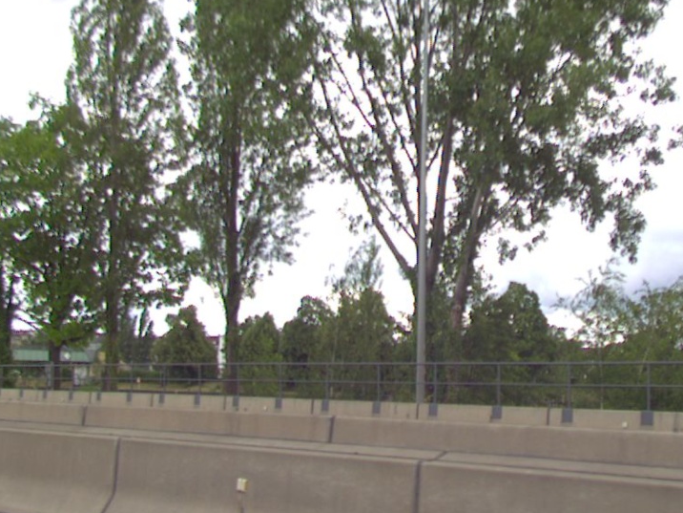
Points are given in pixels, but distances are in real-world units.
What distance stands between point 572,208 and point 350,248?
40.1ft

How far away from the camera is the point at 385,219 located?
32.3 m

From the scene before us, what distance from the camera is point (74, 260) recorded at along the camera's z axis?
41.4 meters

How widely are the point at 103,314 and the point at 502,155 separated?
67.8 ft

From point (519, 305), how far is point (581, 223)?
7.01 m

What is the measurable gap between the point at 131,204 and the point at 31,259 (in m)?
4.82

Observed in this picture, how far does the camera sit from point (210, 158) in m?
34.5

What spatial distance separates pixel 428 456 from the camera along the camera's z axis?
622 cm

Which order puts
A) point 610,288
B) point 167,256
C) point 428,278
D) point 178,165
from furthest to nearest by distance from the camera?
1. point 167,256
2. point 178,165
3. point 610,288
4. point 428,278

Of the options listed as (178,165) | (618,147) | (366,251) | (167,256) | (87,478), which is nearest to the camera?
(87,478)

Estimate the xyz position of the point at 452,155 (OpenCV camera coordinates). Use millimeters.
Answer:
(3170, -2752, 26975)

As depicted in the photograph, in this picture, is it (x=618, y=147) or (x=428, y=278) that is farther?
(x=428, y=278)

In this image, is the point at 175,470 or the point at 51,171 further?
the point at 51,171

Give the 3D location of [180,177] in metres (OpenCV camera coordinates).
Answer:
(-5.54, -2.63, 34.02)

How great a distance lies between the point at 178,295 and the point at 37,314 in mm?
5932

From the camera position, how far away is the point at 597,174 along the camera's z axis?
24004 mm

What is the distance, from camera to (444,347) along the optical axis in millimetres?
26675

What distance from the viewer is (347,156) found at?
2810 centimetres

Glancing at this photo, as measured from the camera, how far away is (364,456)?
6.43 m

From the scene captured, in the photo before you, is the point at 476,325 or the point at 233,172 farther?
the point at 233,172

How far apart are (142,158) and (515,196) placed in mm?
14977

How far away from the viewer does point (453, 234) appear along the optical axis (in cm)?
2690

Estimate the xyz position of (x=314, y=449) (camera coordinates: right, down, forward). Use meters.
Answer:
(-0.19, 1.34, 6.74)
